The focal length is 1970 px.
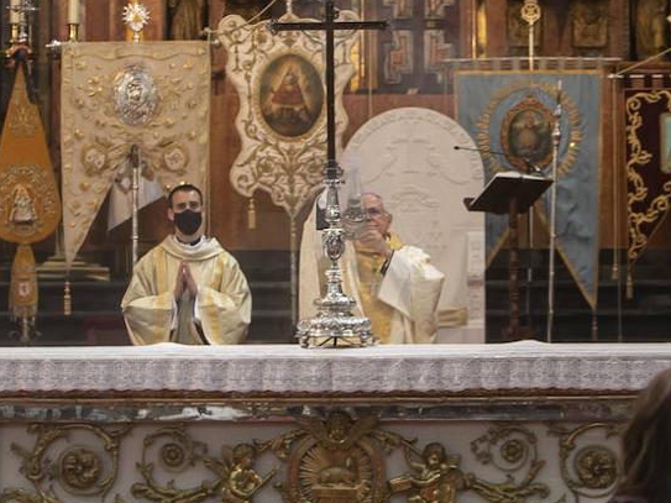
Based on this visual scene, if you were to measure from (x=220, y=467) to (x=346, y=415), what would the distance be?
0.60 metres

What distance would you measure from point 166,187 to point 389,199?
164cm

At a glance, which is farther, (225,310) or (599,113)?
(599,113)

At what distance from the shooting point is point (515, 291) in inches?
438

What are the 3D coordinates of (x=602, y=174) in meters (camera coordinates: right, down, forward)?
(1.89, -0.54, 13.98)

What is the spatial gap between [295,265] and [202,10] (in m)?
2.36

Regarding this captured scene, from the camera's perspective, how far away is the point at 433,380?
27.7 ft

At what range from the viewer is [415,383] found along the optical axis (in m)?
8.45

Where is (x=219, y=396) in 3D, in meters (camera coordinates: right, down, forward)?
(-0.50, 0.62, 8.52)

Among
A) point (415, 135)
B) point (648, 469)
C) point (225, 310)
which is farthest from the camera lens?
point (415, 135)

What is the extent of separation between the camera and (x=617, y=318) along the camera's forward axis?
13.1m

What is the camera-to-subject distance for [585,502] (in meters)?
8.62

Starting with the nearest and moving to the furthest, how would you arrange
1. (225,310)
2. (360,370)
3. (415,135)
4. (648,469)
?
1. (648,469)
2. (360,370)
3. (225,310)
4. (415,135)

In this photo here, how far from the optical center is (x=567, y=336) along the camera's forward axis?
13.1 metres

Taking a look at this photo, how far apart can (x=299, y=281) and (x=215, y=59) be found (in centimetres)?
298

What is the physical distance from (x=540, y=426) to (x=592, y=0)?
6058 millimetres

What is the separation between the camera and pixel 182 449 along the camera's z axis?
868 centimetres

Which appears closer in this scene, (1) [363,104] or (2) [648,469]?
(2) [648,469]

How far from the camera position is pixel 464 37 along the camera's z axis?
565 inches

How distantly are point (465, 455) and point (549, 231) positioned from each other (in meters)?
4.34

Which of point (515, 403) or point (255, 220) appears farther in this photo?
point (255, 220)

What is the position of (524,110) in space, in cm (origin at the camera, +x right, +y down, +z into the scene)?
(122, -91, 1275)

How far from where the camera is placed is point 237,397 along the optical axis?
852 cm
